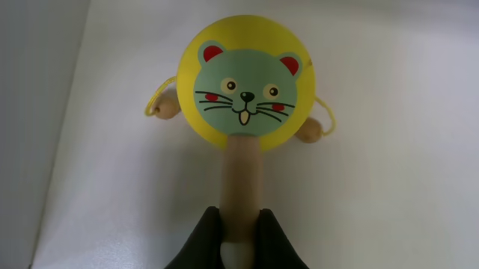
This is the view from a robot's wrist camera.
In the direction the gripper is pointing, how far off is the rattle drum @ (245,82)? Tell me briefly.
Approx. 9mm.
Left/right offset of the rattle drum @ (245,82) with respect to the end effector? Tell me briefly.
Roughly 2mm to the right for the rattle drum @ (245,82).
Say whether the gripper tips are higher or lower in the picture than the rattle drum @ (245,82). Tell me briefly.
The gripper tips are lower in the picture.
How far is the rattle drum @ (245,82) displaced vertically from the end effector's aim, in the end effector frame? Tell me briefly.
The rattle drum @ (245,82) is 51mm up.
